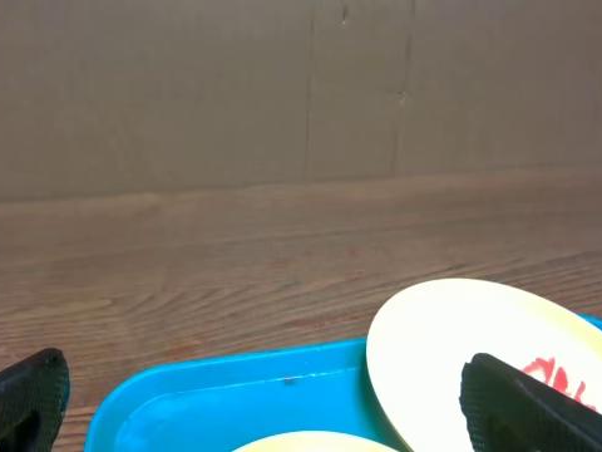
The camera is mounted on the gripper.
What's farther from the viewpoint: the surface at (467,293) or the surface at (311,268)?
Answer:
The surface at (311,268)
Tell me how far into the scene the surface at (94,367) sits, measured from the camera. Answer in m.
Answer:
~0.30 meters
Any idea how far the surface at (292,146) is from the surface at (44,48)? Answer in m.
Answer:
~0.35 meters
